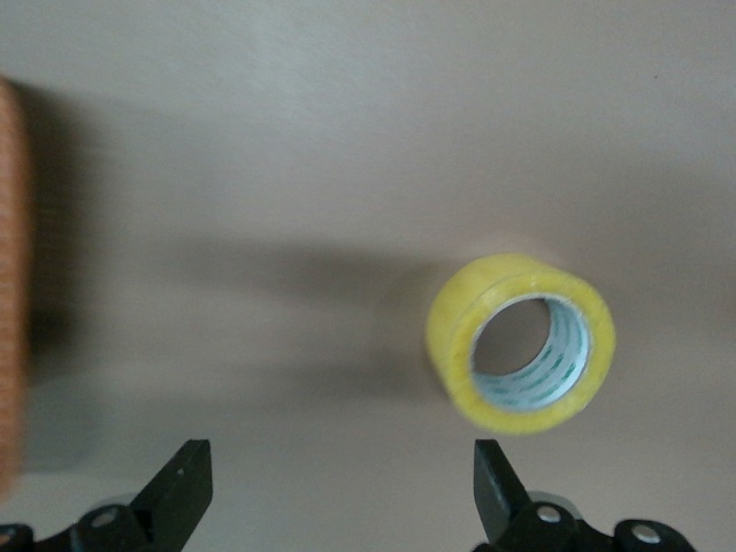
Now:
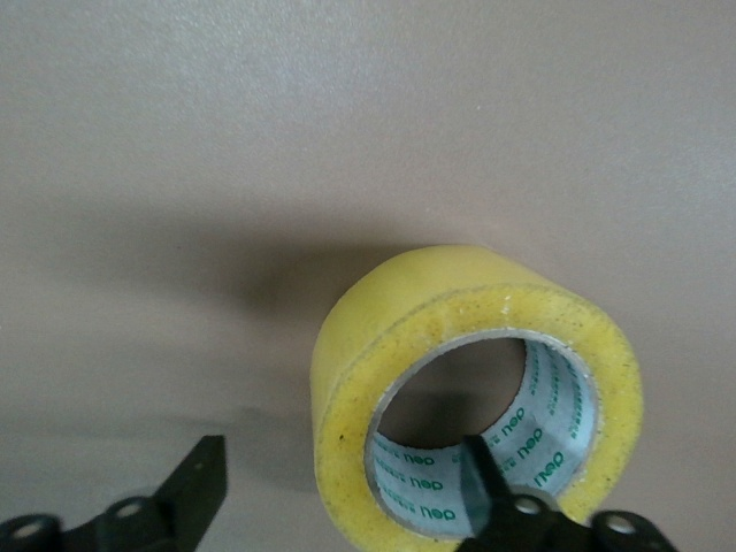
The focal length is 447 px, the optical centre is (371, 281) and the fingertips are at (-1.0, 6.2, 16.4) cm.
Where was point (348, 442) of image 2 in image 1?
[460, 356]
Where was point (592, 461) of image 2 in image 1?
[590, 364]
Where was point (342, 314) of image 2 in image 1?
[444, 297]
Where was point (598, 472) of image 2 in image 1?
[594, 370]
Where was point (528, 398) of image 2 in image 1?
[554, 337]
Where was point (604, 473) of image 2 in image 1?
[598, 370]
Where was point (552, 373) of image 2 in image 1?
[565, 320]
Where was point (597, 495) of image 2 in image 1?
[596, 383]
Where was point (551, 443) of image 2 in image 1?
[568, 360]
